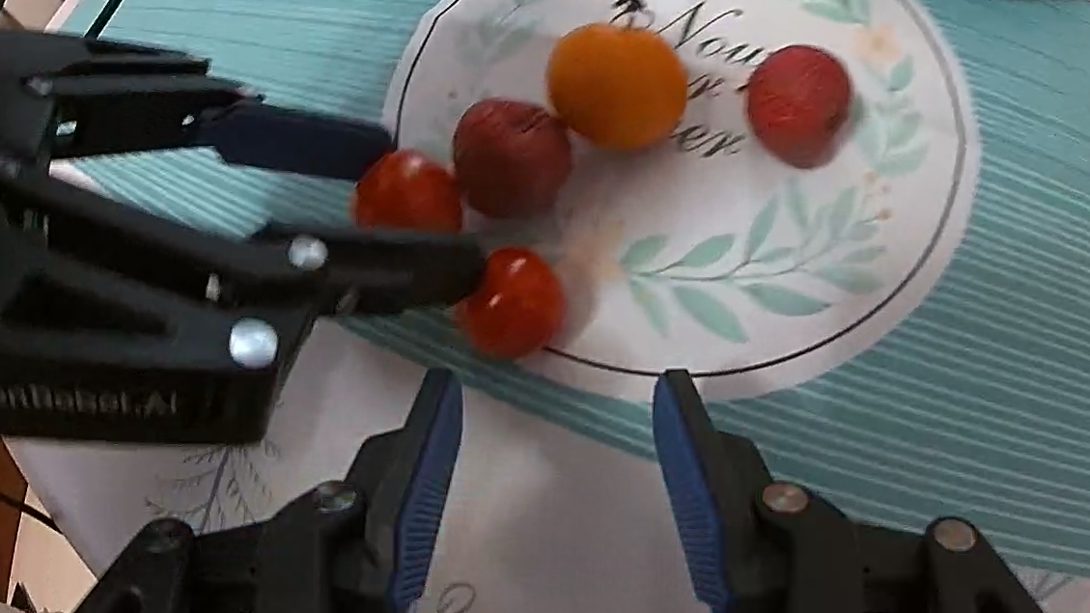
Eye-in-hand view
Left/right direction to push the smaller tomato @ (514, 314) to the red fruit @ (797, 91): right.
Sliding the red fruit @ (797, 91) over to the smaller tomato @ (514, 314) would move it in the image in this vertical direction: down.
